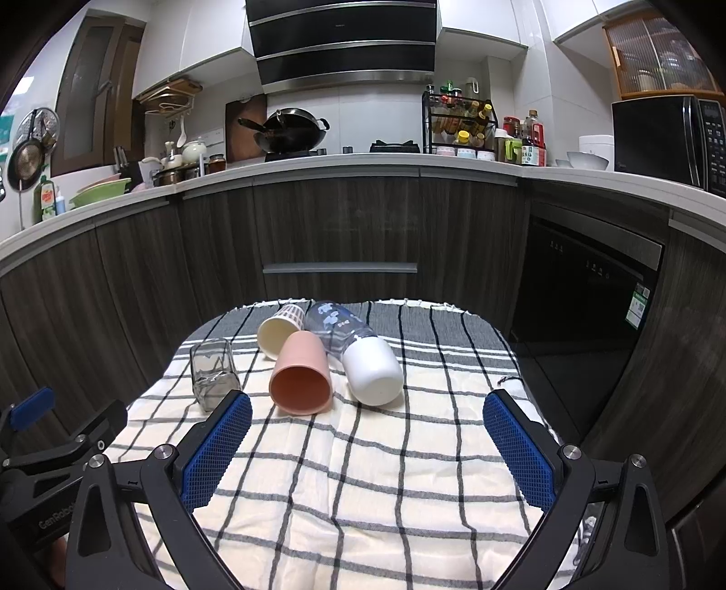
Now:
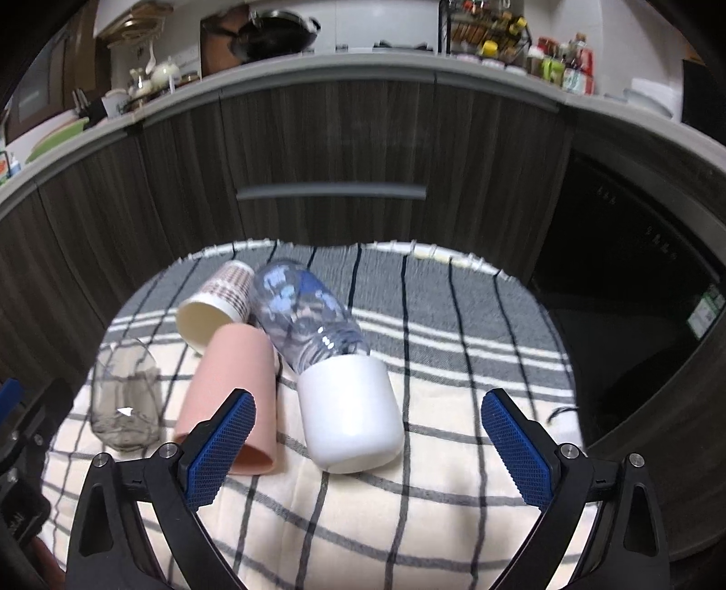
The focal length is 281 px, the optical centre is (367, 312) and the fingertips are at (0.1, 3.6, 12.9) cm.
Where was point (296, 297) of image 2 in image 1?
[339, 317]
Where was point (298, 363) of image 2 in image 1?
[338, 356]
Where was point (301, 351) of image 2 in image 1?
[338, 352]
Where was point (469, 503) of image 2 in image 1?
[448, 422]
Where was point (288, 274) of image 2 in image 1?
[333, 306]
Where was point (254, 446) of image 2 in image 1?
[316, 392]
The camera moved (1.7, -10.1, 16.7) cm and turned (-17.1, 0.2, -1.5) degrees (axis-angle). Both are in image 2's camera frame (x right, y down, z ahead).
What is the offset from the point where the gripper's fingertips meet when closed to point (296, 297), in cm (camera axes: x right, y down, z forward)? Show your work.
Match in image 1: (339, 317)
Lens distortion: small
Without the rotation = (339, 317) rotated by (17.1, -0.2, 1.5) degrees = (338, 230)
Disparity in y = 230 - 297 = -67 px
Pixels from centre = 230 - 312 = -82 px
Depth = (focal length × move down - pixels from centre × move ahead) / disparity = (281 × (-10.1) - (-82) × 16.7) / (-67) = (-2838.1 - (-1369.4)) / (-67) = -1468.7 / (-67) = 21.9 cm
Right of the camera ≈ -5.7 cm
Down from the camera ≈ -1.1 cm
Offset = (right, down, depth) - fingertips = (-5.7, -1.1, 21.9) - (0.1, 3.6, 12.9) = (-5.8, -4.7, 9.0) cm
Would closing now pinch that exact spot? no
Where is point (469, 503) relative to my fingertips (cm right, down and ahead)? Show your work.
Match in image 1: (448, 422)
Lens distortion: too large to triangulate
Estimated depth ≈ 15.9 cm
Right of the camera ≈ 7.4 cm
Down from the camera ≈ 13.9 cm
Offset = (right, down, depth) - fingertips = (7.4, 13.9, 15.9) - (0.1, 3.6, 12.9) = (7.3, 10.3, 3.0) cm
Would closing now pinch that exact spot? no
